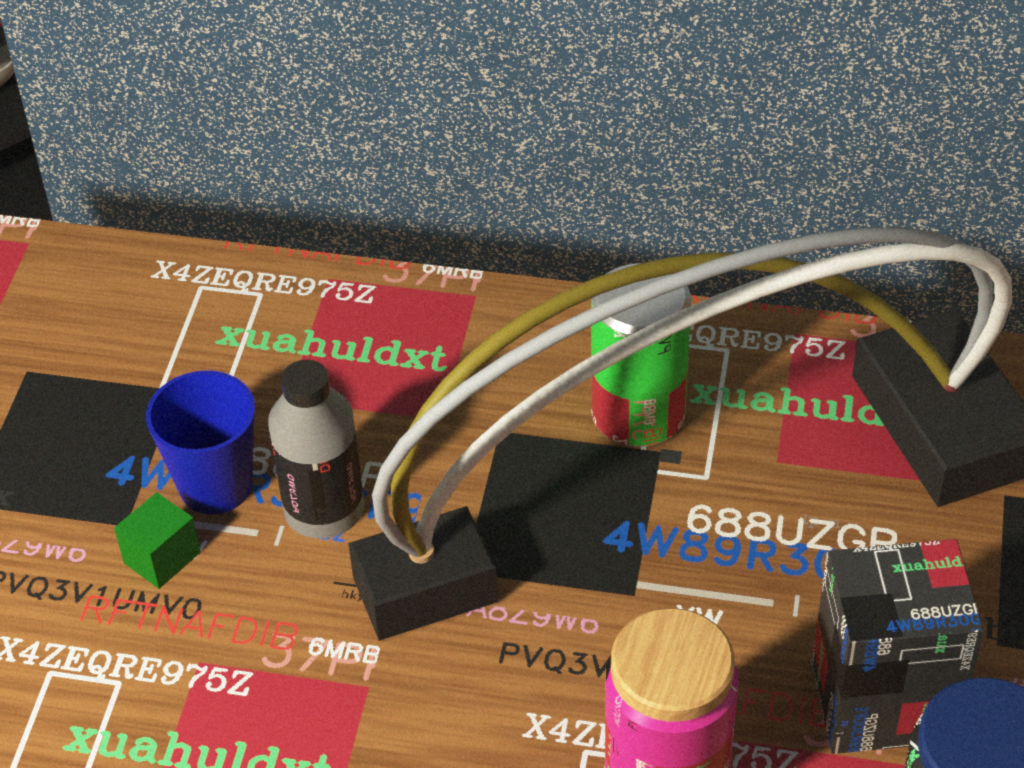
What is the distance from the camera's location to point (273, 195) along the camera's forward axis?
198.5cm

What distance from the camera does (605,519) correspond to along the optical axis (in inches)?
57.33

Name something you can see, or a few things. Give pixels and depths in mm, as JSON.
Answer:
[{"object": "cup", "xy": [202, 425], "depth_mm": 1476}, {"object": "block", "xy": [157, 540], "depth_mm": 1405}]

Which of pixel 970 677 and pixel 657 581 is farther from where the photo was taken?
pixel 657 581

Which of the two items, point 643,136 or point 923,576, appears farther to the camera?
point 643,136

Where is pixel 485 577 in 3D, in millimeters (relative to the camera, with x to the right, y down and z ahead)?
(-17, 125, 1385)

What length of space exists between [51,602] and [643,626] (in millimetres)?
425

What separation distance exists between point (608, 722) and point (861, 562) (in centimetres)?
17.8

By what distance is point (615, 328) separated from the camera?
1411mm

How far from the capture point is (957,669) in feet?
4.169

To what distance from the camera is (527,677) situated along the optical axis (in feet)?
4.506

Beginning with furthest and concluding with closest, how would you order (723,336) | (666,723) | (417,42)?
(417,42)
(723,336)
(666,723)

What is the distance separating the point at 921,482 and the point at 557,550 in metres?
0.255

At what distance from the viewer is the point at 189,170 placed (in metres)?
1.981

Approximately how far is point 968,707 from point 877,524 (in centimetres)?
24.7

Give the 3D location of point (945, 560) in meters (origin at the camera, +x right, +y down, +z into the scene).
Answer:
(0.257, 0.105, 1.276)

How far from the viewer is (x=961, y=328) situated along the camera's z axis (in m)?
1.505

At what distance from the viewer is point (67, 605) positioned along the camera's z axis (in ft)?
4.660
